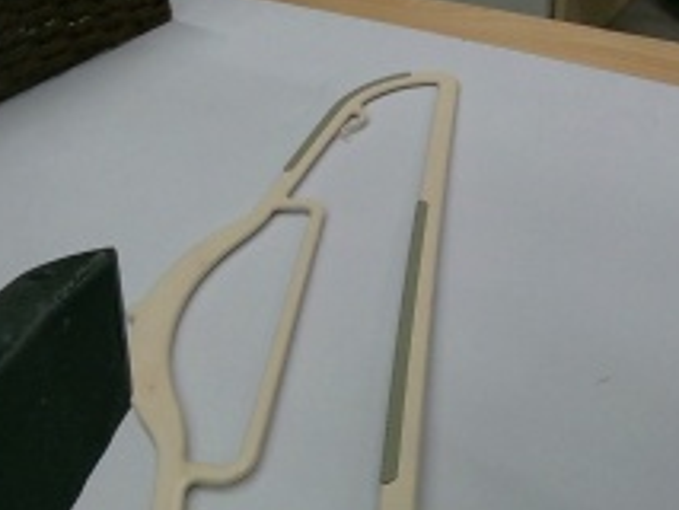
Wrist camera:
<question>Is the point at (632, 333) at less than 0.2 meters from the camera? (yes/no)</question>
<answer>No.</answer>
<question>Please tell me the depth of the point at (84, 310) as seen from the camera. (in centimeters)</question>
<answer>8.6 centimeters.</answer>
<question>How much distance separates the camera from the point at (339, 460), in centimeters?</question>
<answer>24.0 centimeters.</answer>
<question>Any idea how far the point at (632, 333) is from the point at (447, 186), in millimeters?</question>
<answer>121 millimeters.</answer>
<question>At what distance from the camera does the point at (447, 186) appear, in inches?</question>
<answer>13.6 inches.</answer>
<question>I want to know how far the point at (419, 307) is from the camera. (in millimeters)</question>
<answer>283 millimeters.</answer>
